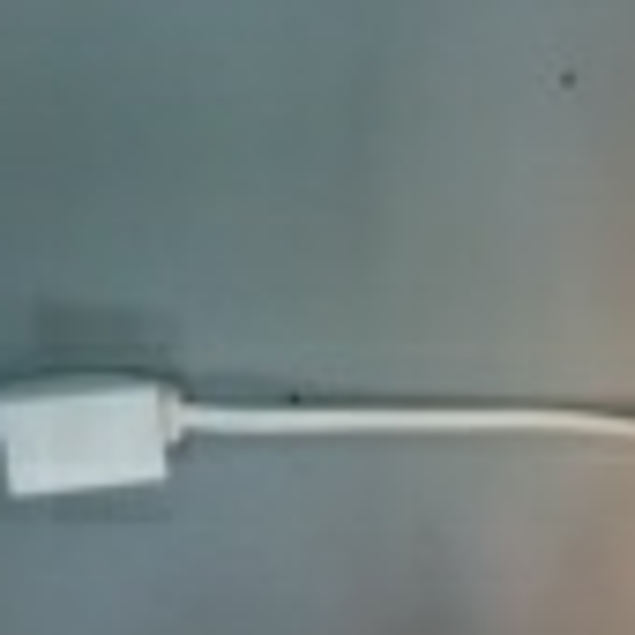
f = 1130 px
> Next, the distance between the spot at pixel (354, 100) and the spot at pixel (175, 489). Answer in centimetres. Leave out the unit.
13.4
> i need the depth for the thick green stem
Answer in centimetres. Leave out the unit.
thick green stem not visible
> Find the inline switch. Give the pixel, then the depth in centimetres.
(78, 437), 32.5cm
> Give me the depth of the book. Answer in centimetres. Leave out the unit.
not found
